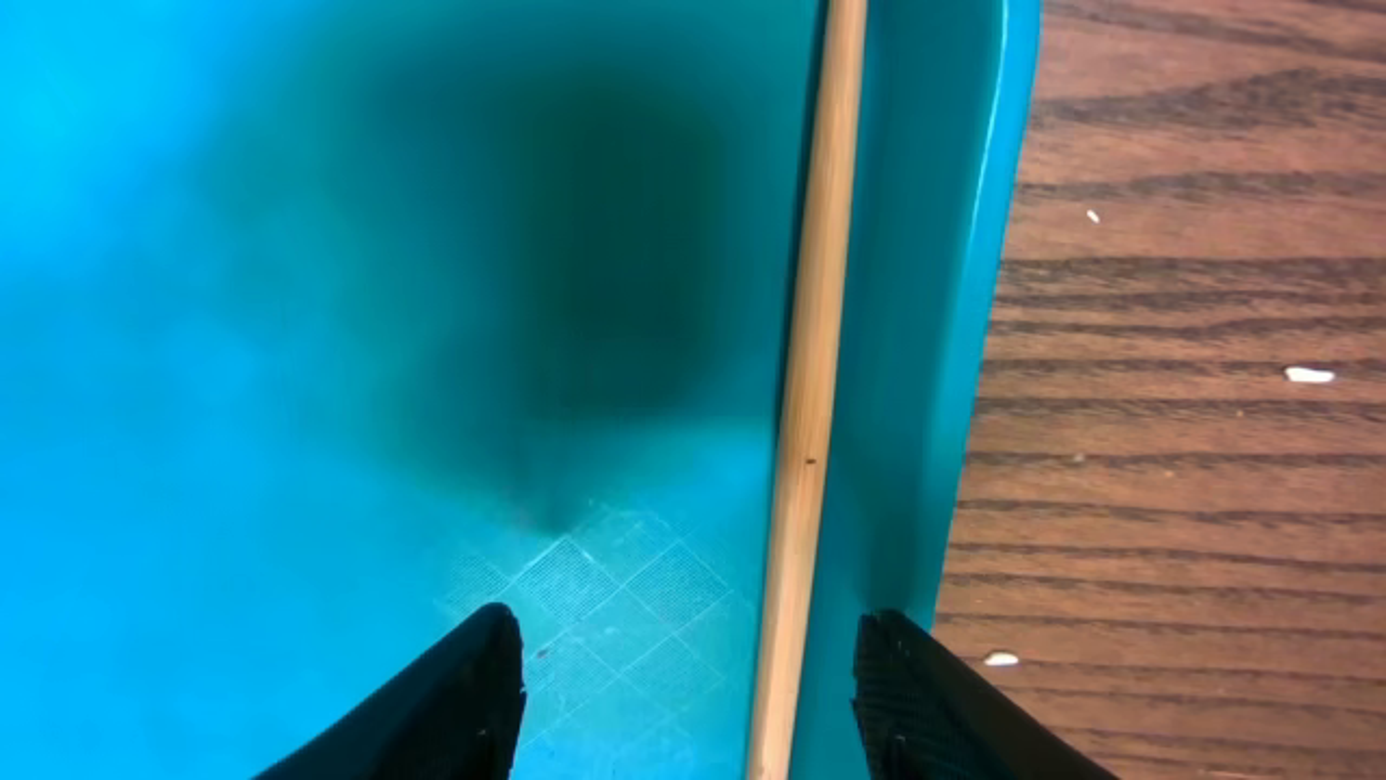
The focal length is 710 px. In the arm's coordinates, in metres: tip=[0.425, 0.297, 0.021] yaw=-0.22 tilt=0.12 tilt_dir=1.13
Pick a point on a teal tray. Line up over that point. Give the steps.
Teal tray: pixel (401, 226)
Where the gripper would land: (683, 566)
Gap right in the image ≈ -0.038 m
Gap up in the image ≈ 0.053 m
Image right, in the arm's axes = (cos(yaw), sin(yaw)) = (cos(-0.22), sin(-0.22)) = (0.976, -0.218)
Image up, in the arm's axes = (-sin(yaw), cos(yaw)) = (0.218, 0.976)
Move = gap right × image right + gap up × image up = -0.038 × (0.976, -0.218) + 0.053 × (0.218, 0.976) = (-0.026, 0.060) m
New position = tip + move = (0.425, 0.297) + (-0.026, 0.060) = (0.399, 0.357) m
Length of the move = √((-0.026)² + 0.060²) = 0.065 m
Lined up already (within 0.02 m)? 0.065 ≥ 0.02, so no
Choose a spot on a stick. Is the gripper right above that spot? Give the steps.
Stick: pixel (811, 371)
Where the gripper would land: (683, 566)
Gap right in the image ≈ 0.018 m
Gap up in the image ≈ 0.035 m
Image right, in the arm's axes = (cos(yaw), sin(yaw)) = (cos(-0.22), sin(-0.22)) = (0.976, -0.218)
Image up, in the arm's axes = (-sin(yaw), cos(yaw)) = (0.218, 0.976)
Move = gap right × image right + gap up × image up = 0.018 × (0.976, -0.218) + 0.035 × (0.218, 0.976) = (0.025, 0.030) m
New position = tip + move = (0.425, 0.297) + (0.025, 0.030) = (0.450, 0.327) m
Length of the move = √(0.025² + 0.030²) = 0.039 m
Lined up (within 0.02 m)? 0.039 ≥ 0.02, so no
